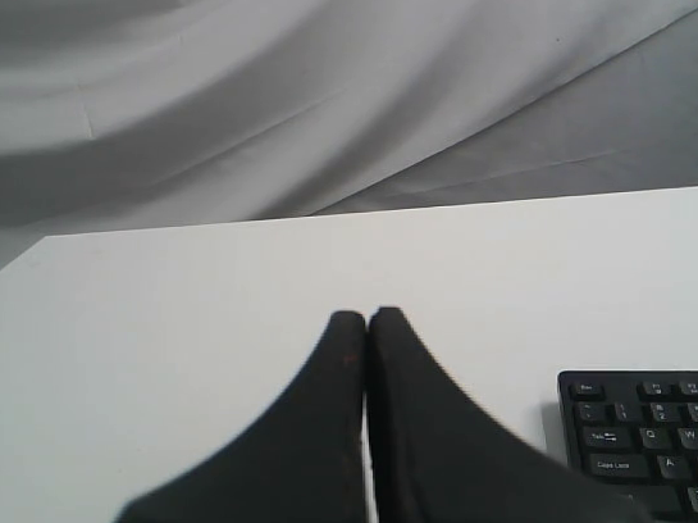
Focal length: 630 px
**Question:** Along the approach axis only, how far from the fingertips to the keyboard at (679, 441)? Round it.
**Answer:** 16cm

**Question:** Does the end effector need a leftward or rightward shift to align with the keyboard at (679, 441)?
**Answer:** Right

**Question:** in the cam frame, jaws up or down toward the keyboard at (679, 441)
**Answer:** Down

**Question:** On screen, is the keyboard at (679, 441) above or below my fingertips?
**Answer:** Below

